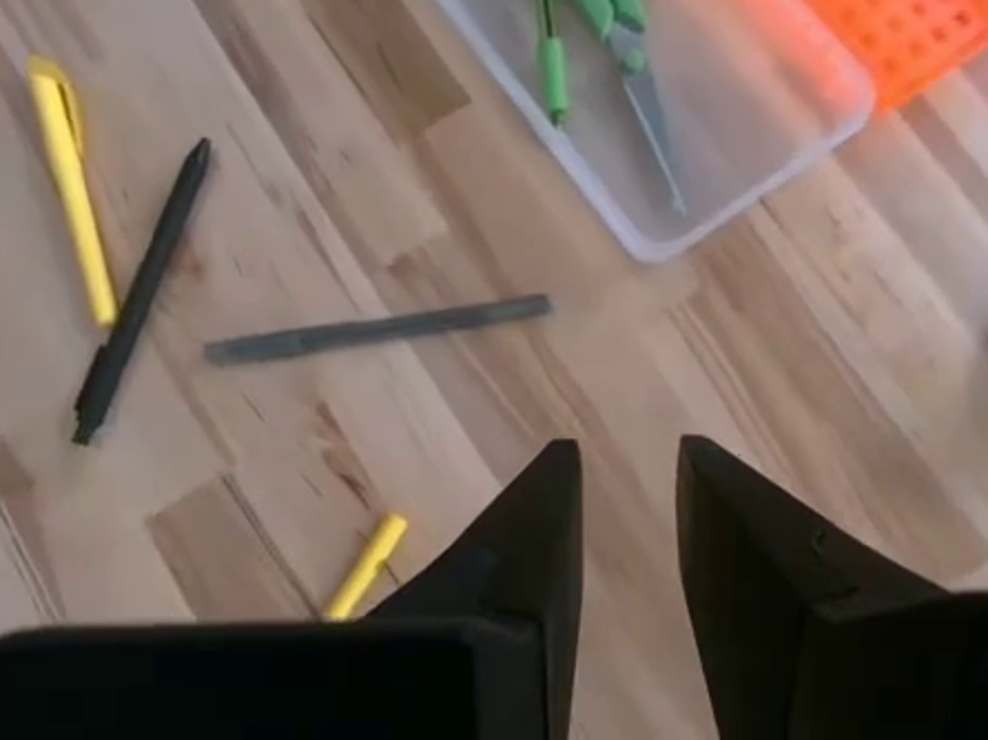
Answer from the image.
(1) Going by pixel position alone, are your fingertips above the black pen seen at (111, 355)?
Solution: no
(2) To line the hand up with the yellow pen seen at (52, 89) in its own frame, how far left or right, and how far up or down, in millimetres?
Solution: left: 243 mm, then up: 50 mm
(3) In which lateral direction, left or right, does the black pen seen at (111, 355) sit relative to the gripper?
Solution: left
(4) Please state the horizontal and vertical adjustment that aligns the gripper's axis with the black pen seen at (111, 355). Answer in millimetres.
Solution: left: 201 mm, then down: 56 mm
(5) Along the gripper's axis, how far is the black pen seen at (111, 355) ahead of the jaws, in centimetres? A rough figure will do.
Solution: approx. 19 cm
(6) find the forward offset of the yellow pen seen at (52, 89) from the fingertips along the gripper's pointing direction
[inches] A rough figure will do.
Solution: approx. 10 in
